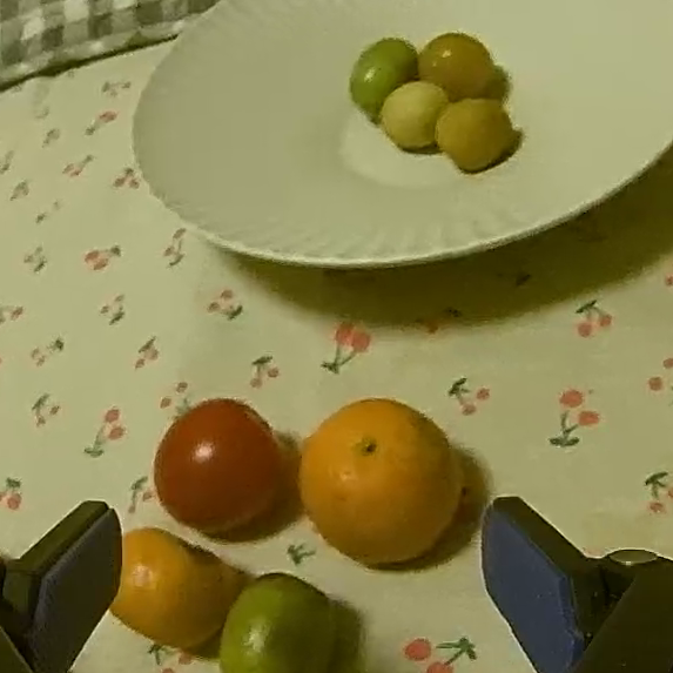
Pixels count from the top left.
Which side of the large orange seen at (383, 478), left or right, should a spoon go if it must sit between the large orange seen at (383, 478) and the red tomato seen at (220, 468) in the picture?

Left

Measuring how far the green fruit seen at (278, 626) is from the large orange seen at (383, 478), with the tape's end hooked on the large orange seen at (383, 478), which way does the tape run across the photo: left or right?

Left

To centre the red tomato seen at (220, 468) in a zoomed-in view, which direction should the image itself be dragged, right or left?

Right

